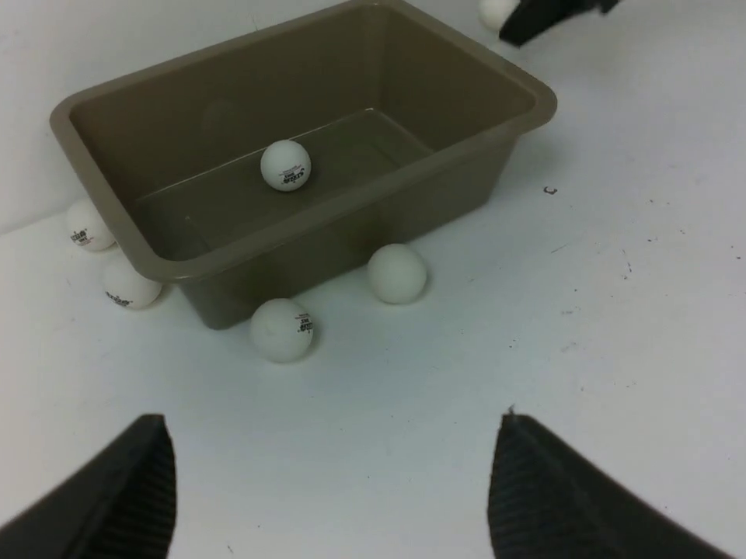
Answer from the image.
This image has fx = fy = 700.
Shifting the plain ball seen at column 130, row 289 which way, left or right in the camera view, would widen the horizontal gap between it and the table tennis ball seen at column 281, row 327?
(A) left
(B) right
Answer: A
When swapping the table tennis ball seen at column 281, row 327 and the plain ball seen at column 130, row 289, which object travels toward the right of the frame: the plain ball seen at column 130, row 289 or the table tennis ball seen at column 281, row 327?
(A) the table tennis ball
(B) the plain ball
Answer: B
